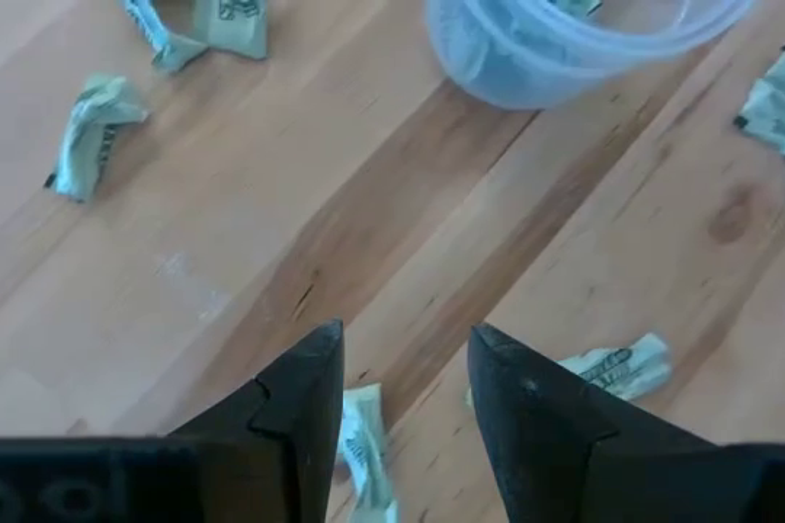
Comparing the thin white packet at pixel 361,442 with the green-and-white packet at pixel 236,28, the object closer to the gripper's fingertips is the thin white packet.
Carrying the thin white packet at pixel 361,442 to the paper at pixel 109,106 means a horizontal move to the left in the frame.
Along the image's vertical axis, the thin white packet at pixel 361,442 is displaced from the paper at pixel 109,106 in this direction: down.
